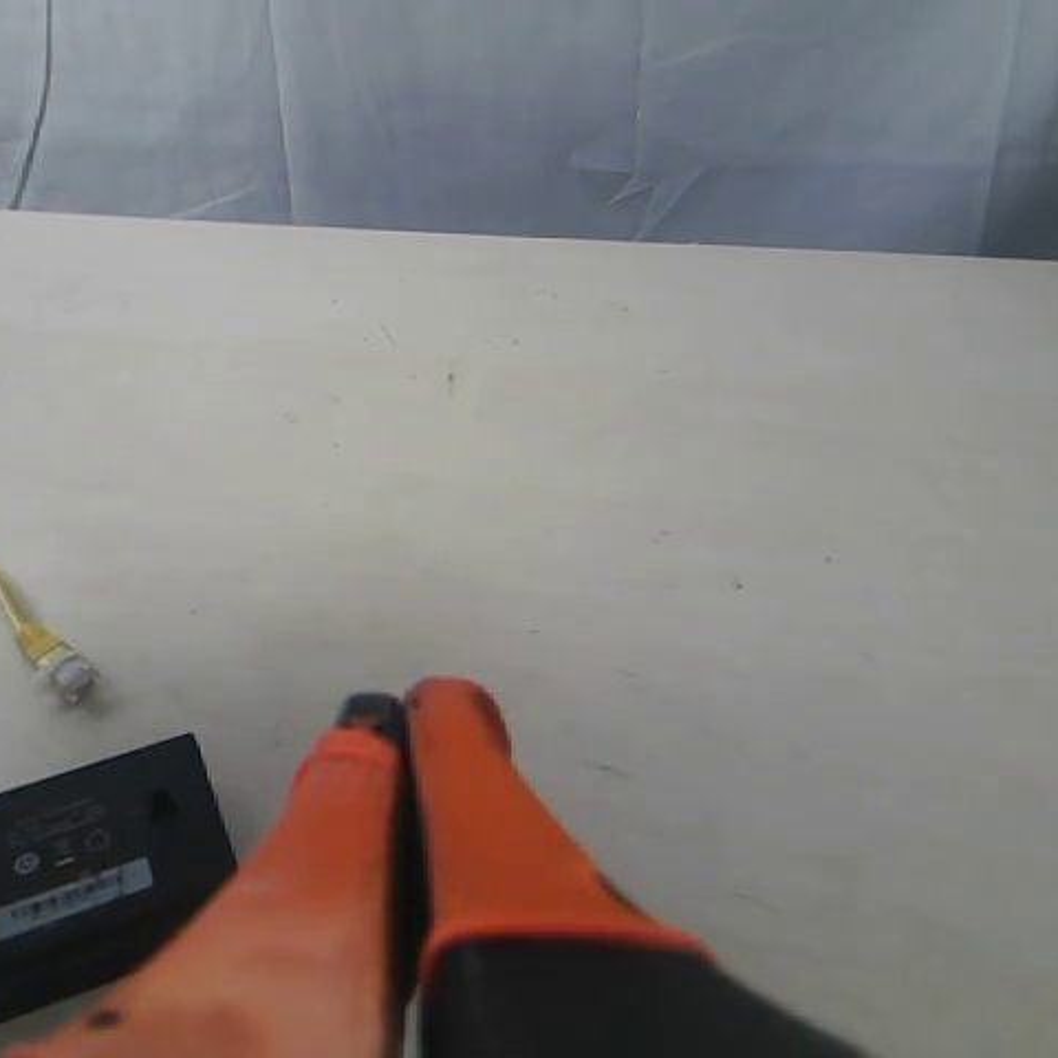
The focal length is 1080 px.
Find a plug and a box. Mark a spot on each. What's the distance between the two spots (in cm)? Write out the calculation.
Plug: pixel (71, 673), depth: about 36.7 cm
Box: pixel (58, 884), depth: about 28.1 cm
Offset across the image: about 4.5 cm
Depth offset = 36.7 - 28.1 = 8.6 cm
Straight-line distance = sqrt(offset across the image^2 + depth offset^2) = sqrt(4.5^2 + 8.6^2) = 9.7 cm
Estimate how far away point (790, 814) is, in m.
0.318
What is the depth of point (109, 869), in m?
0.285
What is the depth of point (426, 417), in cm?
50.8
